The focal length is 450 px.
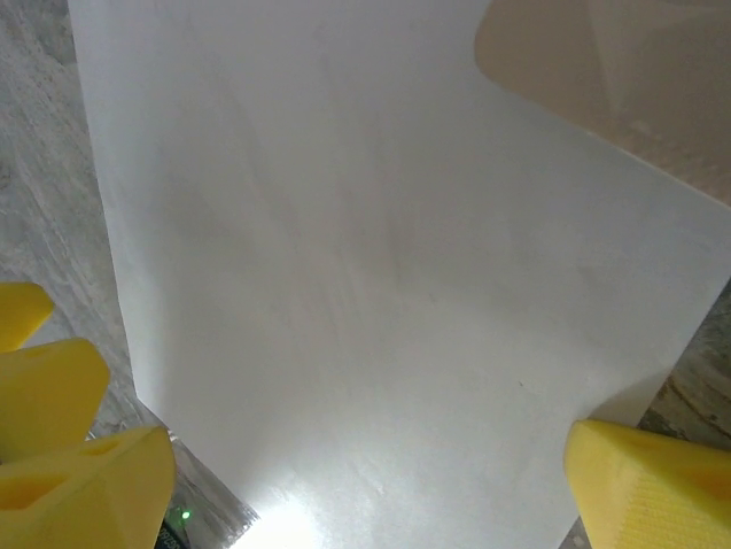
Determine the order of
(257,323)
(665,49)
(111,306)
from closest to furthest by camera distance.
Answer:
(665,49)
(257,323)
(111,306)

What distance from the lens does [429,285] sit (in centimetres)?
10.2

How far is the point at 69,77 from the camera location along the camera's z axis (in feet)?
0.588

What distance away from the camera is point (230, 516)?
0.230m

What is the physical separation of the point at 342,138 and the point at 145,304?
14.9 centimetres

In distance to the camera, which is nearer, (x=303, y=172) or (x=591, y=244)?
(x=591, y=244)

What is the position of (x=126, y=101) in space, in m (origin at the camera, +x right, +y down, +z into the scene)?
(-0.085, -0.061, 0.158)

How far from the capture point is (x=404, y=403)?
4.73 inches

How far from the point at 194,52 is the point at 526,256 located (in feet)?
0.352

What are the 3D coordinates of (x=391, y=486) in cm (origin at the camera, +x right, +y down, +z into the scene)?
(0.8, 6.5, 13.6)

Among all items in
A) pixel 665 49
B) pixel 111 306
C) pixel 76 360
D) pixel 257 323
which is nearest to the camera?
pixel 665 49

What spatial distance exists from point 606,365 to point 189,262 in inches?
5.56

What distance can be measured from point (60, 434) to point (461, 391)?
99 millimetres

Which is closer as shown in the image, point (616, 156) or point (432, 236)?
point (616, 156)

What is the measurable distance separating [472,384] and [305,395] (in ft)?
0.213

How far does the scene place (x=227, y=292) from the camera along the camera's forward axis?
0.158 metres

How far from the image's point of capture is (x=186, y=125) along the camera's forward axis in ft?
0.461

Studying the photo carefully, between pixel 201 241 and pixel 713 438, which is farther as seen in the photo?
pixel 201 241

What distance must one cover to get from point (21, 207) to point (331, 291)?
0.855 ft

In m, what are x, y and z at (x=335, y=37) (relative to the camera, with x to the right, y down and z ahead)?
(-0.006, -0.051, 0.096)

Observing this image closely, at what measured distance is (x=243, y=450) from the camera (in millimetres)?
193

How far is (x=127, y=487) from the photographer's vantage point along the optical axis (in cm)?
7.7

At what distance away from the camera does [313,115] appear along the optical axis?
107mm
